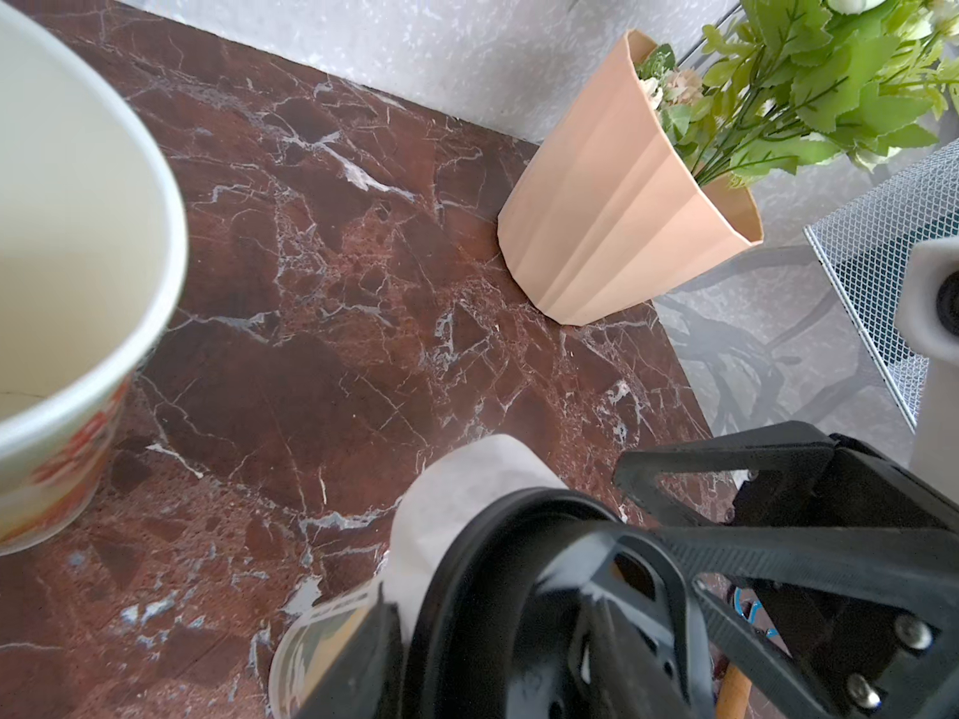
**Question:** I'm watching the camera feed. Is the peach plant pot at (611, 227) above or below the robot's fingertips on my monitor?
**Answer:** Above.

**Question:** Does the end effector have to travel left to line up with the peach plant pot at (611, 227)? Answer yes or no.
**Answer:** No

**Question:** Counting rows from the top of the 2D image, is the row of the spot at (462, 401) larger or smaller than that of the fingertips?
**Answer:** Smaller.

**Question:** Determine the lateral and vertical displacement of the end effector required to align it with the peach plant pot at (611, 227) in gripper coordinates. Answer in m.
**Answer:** 0.096 meters right, 0.036 meters up.

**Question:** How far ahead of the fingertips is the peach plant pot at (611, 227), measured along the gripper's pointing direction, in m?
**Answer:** 0.296 meters forward.

